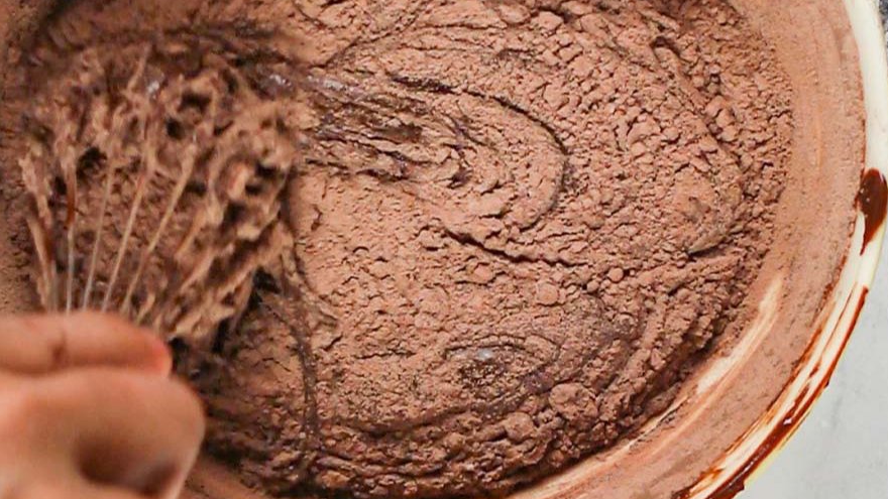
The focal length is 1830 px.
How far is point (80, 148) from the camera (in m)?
0.433
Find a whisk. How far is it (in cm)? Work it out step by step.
Position in the image: (154, 182)
Opposite edges: (129, 44), (187, 338)
Size in the image = √((187 − 129)² + (338 − 44)²) = 300 px
Real size ≈ 7.2 cm
Depth = focal length × real size ÷ size in the image = 1830 × 7.2 ÷ 300 = 43.9 cm
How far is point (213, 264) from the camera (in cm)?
44.1
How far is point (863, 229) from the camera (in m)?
0.431
